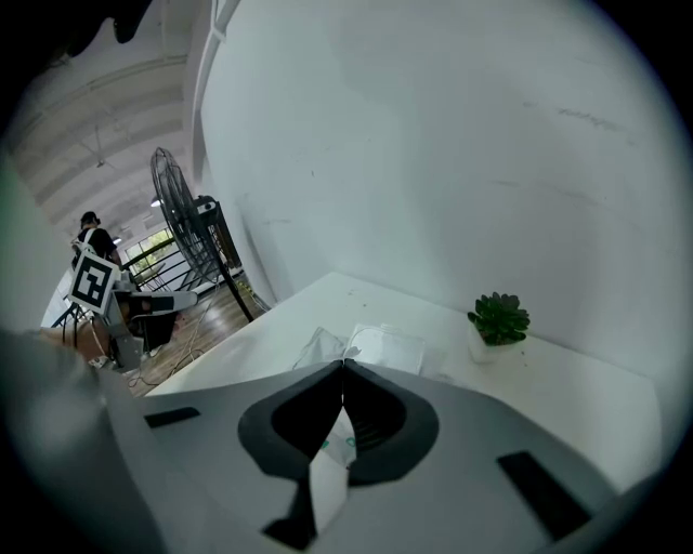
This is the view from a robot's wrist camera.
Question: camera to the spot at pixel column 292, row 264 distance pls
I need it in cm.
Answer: 61.5 centimeters

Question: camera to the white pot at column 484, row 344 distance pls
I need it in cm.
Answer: 14.2 centimeters

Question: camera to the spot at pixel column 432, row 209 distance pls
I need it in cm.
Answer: 20.8 centimeters

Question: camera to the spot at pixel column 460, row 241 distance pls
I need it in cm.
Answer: 20.1 centimeters

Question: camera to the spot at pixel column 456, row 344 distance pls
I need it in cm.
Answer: 19.5 centimeters

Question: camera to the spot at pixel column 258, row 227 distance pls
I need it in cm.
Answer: 72.0 centimeters

